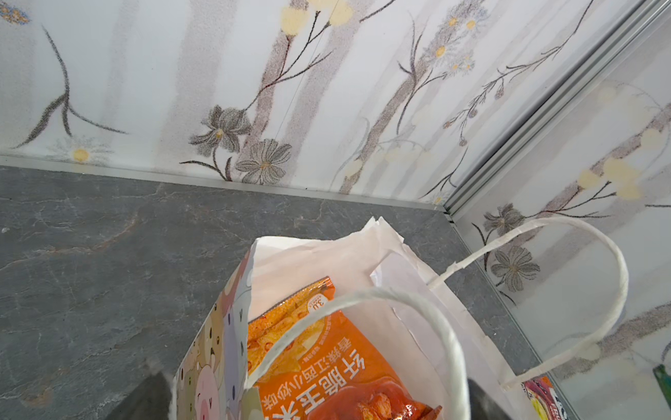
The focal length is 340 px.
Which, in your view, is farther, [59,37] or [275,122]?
[275,122]

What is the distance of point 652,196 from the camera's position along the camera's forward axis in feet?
2.287

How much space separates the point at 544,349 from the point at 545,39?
629mm

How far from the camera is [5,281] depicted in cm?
33.1

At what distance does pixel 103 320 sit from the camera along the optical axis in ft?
1.181

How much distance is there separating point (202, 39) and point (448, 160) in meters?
0.641

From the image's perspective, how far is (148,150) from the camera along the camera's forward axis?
51.2 cm

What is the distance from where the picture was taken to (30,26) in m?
0.346

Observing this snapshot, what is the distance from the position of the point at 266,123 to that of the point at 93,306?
349 mm

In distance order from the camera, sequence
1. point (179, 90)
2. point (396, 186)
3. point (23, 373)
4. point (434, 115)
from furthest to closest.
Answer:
1. point (396, 186)
2. point (434, 115)
3. point (179, 90)
4. point (23, 373)

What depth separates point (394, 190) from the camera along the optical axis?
0.866m

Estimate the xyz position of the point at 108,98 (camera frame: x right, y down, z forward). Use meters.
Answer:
(-0.307, -0.141, 0.435)

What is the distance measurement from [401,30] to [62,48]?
0.471 m

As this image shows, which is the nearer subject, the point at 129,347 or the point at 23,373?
the point at 23,373

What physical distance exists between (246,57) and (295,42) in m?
0.075

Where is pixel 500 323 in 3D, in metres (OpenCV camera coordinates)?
(0.341, 0.221, 0.755)

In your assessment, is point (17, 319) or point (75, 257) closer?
point (17, 319)

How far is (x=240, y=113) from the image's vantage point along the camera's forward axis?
1.758ft

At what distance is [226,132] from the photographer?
0.550 metres

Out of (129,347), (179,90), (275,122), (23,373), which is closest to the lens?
(23,373)

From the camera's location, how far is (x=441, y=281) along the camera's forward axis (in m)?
0.259

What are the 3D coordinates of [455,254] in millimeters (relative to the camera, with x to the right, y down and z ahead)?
(281, 95, 841)

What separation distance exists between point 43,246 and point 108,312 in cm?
10.6
